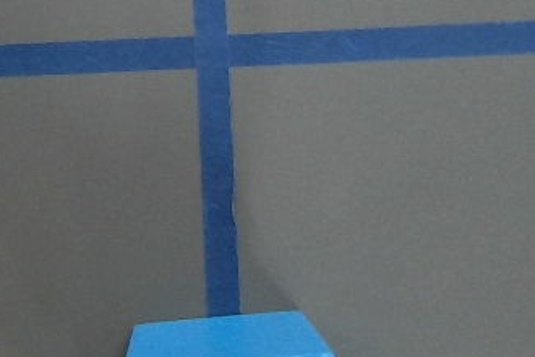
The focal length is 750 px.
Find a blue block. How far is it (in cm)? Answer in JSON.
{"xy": [265, 341], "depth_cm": 19.2}
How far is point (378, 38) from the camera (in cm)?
22.7
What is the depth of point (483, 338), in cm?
22.0
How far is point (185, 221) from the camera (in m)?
0.224
